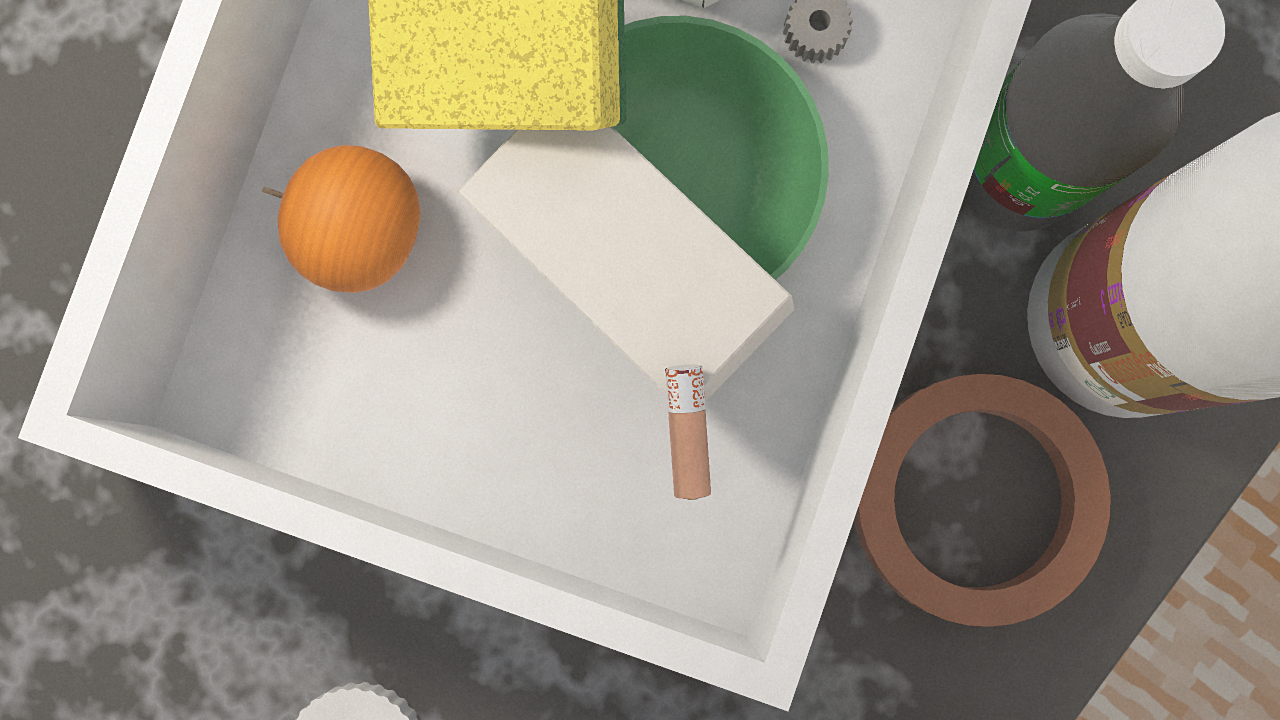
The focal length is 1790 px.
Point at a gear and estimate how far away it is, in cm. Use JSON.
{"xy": [815, 39], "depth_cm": 76.9}
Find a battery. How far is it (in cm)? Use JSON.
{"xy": [688, 431], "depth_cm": 67.9}
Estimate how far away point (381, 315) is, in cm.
78.1
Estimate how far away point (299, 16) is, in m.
0.781
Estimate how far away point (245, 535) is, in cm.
77.7
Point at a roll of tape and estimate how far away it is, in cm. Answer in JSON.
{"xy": [1074, 520], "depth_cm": 75.2}
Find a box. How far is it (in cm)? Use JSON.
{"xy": [629, 251], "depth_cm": 70.1}
